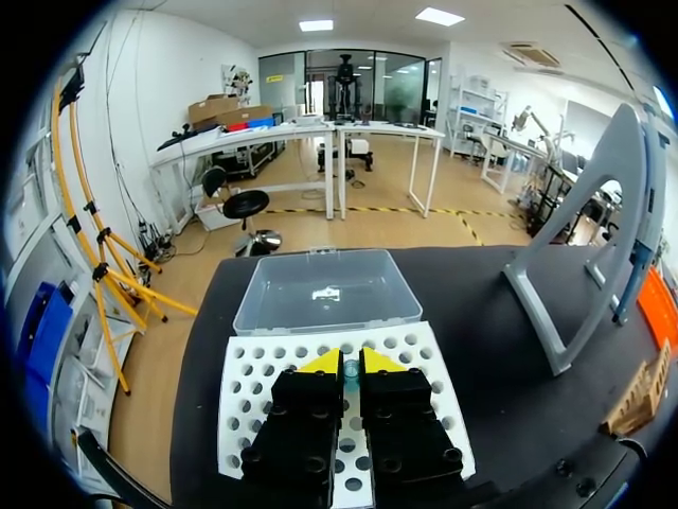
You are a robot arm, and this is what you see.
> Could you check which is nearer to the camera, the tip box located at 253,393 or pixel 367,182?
the tip box located at 253,393
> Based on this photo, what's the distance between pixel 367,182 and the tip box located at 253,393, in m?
2.49 m
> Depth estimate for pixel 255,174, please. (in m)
2.60 m
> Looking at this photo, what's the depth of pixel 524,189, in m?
2.32 m
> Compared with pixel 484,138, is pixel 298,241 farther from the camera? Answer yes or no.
no
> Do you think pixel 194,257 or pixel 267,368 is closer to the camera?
pixel 267,368
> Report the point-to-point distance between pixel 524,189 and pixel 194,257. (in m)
3.88 m
